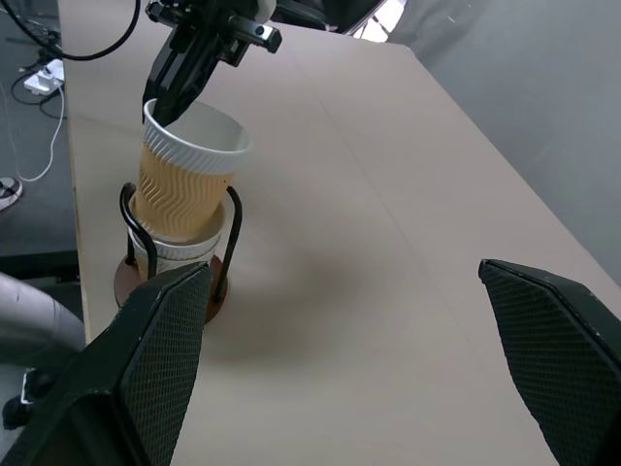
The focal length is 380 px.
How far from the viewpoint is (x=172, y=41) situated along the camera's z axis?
0.254m

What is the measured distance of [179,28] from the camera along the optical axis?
0.824 ft

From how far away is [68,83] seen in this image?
48.4 centimetres

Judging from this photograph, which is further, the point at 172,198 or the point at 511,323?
the point at 172,198

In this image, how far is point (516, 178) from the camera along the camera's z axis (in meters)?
0.785

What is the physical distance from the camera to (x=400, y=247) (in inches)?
20.41

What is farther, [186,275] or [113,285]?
[113,285]

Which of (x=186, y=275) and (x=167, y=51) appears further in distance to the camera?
(x=167, y=51)

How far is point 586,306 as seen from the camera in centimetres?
7.0

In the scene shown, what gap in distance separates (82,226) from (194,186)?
0.642ft

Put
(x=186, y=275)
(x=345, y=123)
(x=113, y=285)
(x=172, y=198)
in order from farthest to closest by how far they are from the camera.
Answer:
(x=345, y=123), (x=113, y=285), (x=172, y=198), (x=186, y=275)

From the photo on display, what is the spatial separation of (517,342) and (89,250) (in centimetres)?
37.6

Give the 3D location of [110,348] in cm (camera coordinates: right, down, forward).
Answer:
(-3.2, 1.9, 6.2)

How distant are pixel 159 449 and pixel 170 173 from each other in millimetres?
199

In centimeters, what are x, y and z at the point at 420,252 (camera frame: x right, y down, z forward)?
(15.6, 2.8, 52.5)

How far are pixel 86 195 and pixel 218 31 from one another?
24.3 cm

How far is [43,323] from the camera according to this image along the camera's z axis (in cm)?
46.2

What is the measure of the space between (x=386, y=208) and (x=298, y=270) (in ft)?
0.625

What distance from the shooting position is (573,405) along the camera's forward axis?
6.8 cm

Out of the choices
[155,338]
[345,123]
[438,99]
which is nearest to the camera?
[155,338]

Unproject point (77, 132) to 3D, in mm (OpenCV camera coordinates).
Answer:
(-266, -116, 441)

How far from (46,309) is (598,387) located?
55.1 centimetres

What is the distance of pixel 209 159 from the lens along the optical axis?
0.769ft
